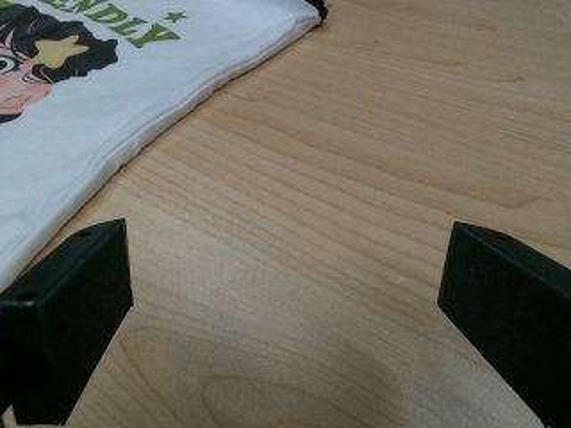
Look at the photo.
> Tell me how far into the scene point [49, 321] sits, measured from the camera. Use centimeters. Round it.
6cm
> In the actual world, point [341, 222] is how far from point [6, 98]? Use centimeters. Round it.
18cm
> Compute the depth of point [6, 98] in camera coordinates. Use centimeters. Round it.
19cm
